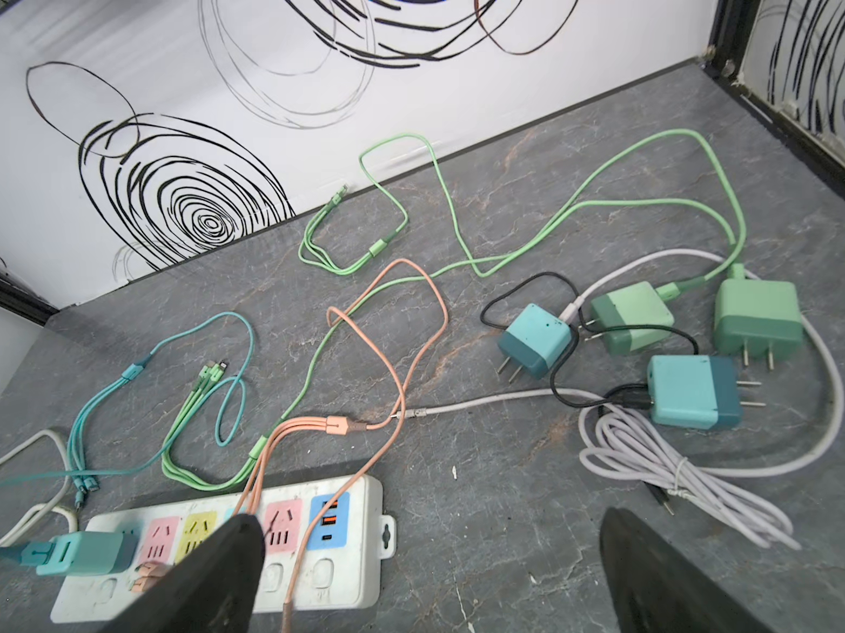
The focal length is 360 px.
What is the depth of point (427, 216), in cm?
45.2
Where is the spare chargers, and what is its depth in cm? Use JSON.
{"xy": [692, 393], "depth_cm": 22.7}
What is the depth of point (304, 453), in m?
0.340
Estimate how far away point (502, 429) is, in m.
0.286
